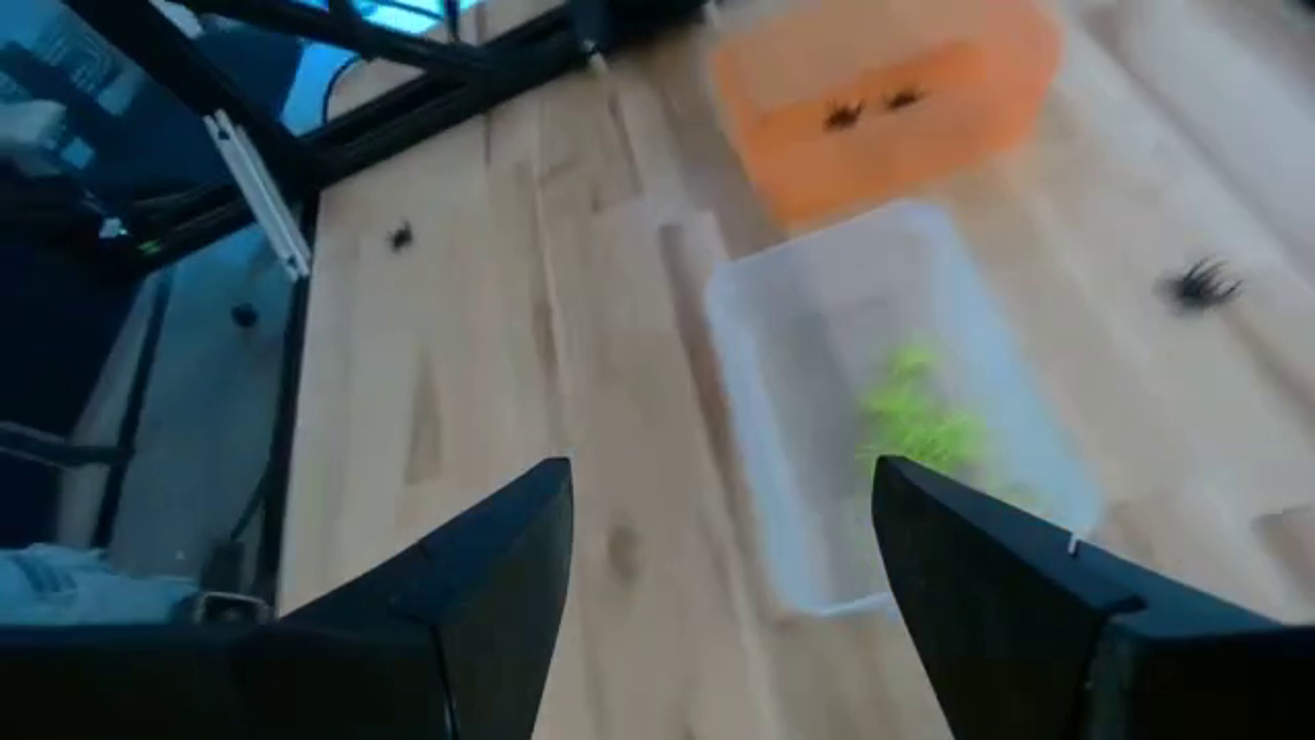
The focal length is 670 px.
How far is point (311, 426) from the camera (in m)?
0.513
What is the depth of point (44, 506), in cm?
193.0
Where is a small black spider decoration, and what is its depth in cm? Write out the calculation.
Location: (1198, 288)
Endpoints: (1176, 302), (1222, 275)
Span in the image = √((1222 − 1176)² + (302 − 275)²) = 53 px
True span ≈ 2.7 cm
Distance = focal length × true span ÷ span in the image = 670 × 2.7 ÷ 53 = 34.1 cm
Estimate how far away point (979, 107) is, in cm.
37.9
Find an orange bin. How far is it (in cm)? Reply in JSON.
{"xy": [878, 91], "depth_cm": 46.9}
